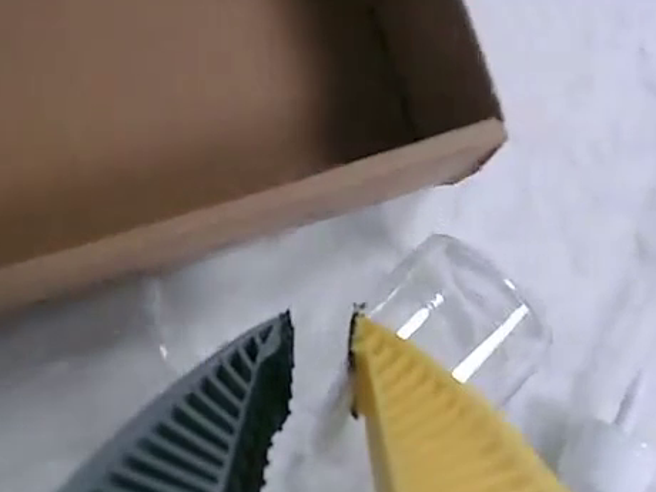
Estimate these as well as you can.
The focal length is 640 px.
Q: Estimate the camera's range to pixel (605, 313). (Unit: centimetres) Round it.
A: 19 cm.
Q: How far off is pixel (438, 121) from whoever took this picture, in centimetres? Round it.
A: That's 18 cm.
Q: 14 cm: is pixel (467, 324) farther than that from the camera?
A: Yes.
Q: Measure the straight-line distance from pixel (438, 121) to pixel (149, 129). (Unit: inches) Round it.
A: Close to 3 in.
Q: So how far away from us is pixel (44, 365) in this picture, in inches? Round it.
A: 7 in, roughly.
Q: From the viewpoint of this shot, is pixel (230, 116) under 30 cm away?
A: Yes.
